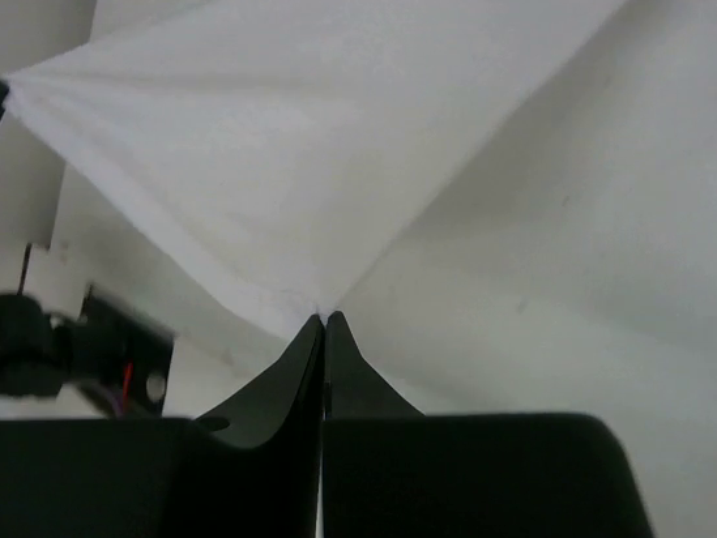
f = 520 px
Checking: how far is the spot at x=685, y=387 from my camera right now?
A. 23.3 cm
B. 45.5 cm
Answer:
A. 23.3 cm
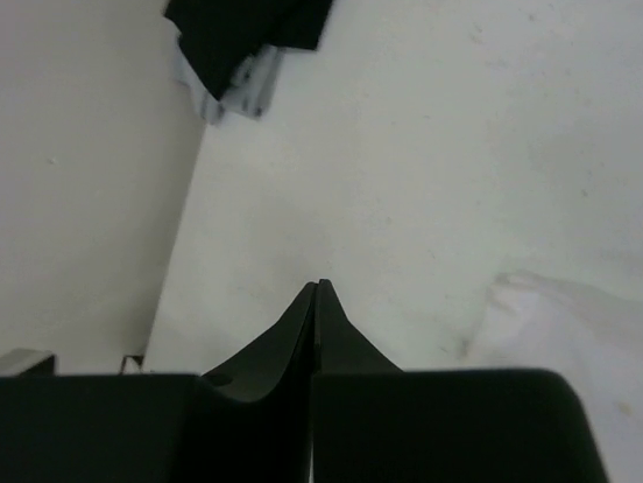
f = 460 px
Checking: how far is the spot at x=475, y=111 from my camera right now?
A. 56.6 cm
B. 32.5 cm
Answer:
B. 32.5 cm
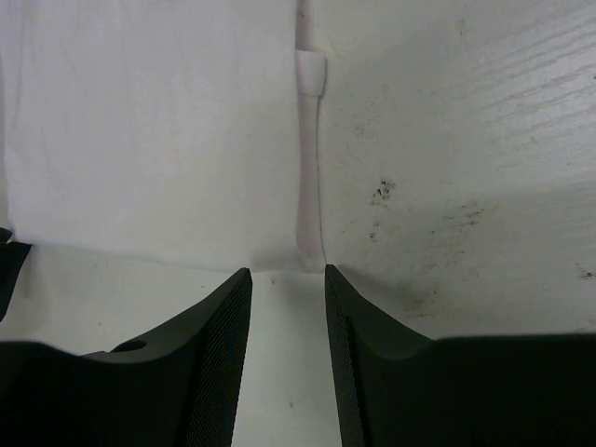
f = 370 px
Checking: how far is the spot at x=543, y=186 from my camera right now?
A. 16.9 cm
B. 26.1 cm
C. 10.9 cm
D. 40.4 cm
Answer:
C. 10.9 cm
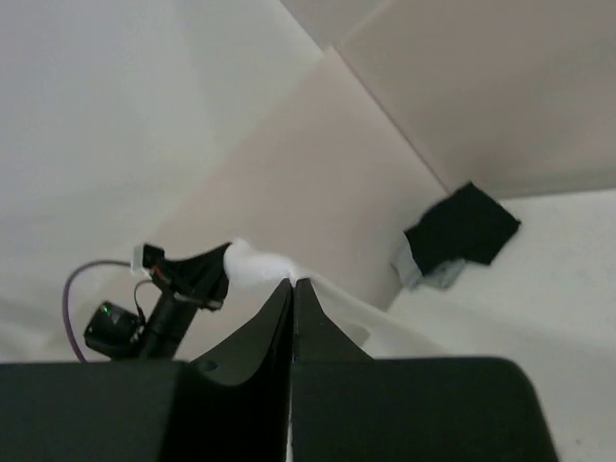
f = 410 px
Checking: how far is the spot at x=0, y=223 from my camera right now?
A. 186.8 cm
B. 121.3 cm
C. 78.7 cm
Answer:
C. 78.7 cm
